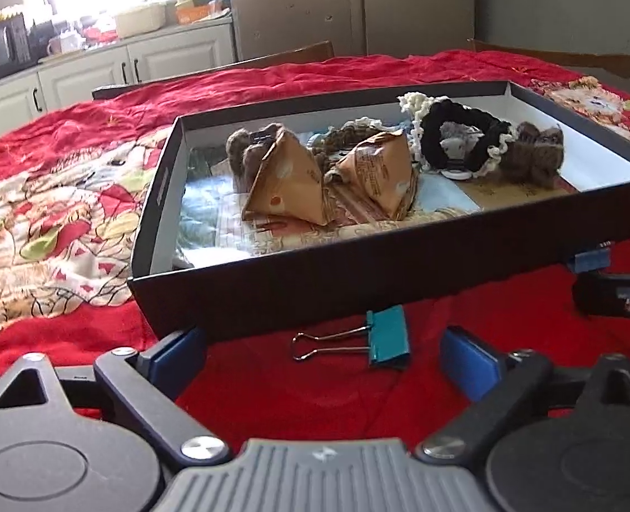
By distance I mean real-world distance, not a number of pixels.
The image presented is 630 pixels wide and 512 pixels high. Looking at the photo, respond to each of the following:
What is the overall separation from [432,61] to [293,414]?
57.6 cm

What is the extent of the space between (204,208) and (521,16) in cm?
145.0

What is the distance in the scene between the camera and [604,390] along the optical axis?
0.232 ft

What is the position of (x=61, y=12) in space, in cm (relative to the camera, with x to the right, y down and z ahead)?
(-135.5, -124.9, 159.4)

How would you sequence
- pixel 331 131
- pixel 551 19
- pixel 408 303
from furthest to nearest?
pixel 551 19
pixel 331 131
pixel 408 303

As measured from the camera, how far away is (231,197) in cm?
26.4

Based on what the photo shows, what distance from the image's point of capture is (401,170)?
9.03 inches

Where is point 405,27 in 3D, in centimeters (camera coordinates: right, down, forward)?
(32.4, -82.3, 130.9)

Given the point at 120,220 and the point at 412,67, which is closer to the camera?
the point at 120,220

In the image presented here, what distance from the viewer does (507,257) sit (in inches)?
7.10

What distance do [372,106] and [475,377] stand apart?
28.2cm

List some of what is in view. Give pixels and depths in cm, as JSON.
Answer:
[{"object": "red quilted tablecloth", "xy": [275, 393], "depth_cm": 15.3}, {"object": "teal binder clip", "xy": [386, 337], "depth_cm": 16.3}, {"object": "black shallow box", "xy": [386, 271], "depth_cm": 16.9}]

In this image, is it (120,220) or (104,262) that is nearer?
(104,262)

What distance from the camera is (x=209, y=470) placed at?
57 mm

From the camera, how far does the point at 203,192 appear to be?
10.71 inches

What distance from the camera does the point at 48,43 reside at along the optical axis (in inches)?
57.31

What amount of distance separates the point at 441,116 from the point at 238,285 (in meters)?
0.187

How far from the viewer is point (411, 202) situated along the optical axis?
0.239 metres
